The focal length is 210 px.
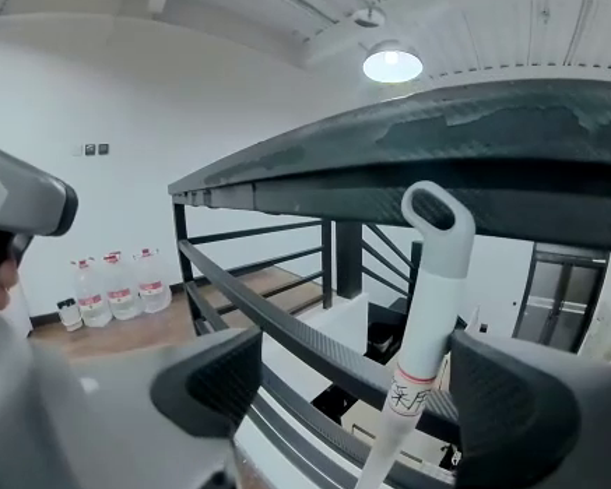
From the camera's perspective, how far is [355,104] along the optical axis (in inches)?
121.18

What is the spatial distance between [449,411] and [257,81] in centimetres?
285.5

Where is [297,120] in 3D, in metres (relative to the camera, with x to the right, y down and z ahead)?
(-0.162, -1.582, 2.505)

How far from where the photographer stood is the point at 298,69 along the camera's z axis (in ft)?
7.535

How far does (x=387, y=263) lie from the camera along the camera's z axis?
2062mm

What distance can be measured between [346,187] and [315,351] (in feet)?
0.602

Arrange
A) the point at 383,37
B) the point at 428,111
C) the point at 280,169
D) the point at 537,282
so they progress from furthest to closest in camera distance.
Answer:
the point at 537,282
the point at 383,37
the point at 280,169
the point at 428,111

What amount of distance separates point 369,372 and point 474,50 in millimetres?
3812

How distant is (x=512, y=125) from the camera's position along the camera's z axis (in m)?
0.050

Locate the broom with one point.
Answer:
(421,338)

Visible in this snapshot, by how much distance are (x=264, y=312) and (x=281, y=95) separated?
275.5 centimetres

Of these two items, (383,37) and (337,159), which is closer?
(337,159)

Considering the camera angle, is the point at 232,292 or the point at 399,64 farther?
the point at 399,64

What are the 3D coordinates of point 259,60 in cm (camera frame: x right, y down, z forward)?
(-64.1, -207.8, 198.2)

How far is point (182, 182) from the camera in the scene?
23.04 inches

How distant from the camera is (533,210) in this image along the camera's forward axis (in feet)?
0.183

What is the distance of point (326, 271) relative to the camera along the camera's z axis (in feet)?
4.764

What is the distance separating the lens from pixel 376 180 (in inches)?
4.67
